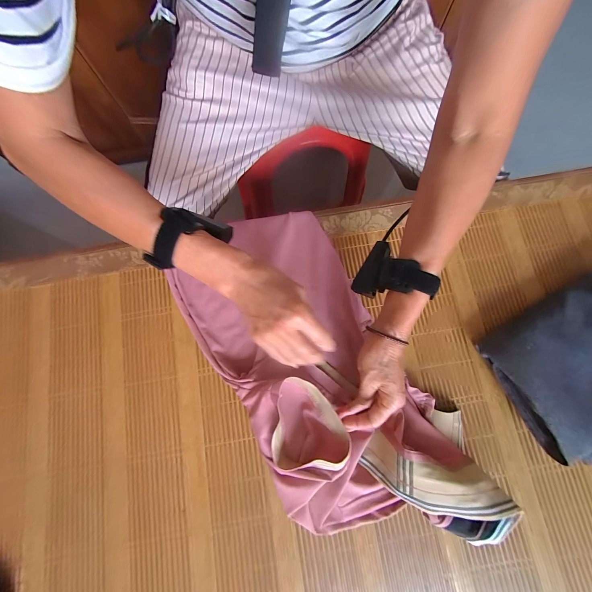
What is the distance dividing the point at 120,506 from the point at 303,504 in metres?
0.245

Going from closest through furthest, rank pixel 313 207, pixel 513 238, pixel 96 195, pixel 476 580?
1. pixel 96 195
2. pixel 476 580
3. pixel 513 238
4. pixel 313 207

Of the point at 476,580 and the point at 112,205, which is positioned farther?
the point at 476,580

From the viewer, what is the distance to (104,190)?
0.231 m

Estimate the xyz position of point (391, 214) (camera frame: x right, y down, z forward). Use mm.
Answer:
(155, -133, 410)

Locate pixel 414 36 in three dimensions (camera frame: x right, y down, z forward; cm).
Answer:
(16.8, -36.7, 35.6)

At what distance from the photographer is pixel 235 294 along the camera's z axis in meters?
0.265

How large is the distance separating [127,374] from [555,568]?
0.617 m

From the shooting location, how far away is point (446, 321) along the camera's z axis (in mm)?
381

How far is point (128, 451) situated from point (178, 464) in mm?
73

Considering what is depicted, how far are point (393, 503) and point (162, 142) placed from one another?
0.596m

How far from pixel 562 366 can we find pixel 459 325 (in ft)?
0.393

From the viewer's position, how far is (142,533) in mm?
332

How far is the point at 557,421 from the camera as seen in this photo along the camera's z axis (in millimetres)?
294

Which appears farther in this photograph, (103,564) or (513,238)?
(513,238)

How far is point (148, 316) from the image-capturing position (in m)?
0.385

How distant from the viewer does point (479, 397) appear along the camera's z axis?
0.358m

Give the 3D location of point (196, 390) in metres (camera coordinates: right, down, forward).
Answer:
(-0.143, 0.136, 0.364)

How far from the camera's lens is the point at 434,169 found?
0.246 metres

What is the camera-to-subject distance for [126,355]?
1.231 ft

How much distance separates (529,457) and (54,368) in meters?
0.684

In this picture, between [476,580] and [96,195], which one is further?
[476,580]

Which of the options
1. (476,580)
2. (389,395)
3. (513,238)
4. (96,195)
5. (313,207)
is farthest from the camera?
(313,207)
